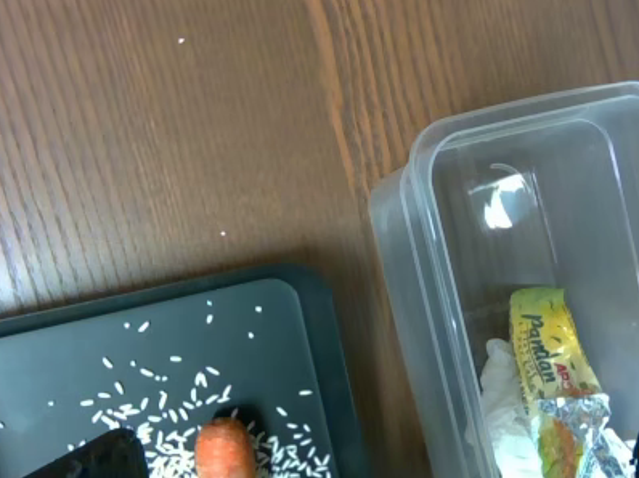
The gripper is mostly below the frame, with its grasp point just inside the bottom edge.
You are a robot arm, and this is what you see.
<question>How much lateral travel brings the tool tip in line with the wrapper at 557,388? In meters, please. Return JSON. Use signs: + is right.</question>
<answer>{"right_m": 0.100}</answer>
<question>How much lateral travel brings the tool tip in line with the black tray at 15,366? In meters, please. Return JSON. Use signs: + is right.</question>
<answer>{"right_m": -0.175}</answer>
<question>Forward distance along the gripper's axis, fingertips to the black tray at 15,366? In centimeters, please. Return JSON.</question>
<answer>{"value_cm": 12.7}</answer>
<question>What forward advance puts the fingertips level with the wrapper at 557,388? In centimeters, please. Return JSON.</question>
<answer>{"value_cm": 17.2}</answer>
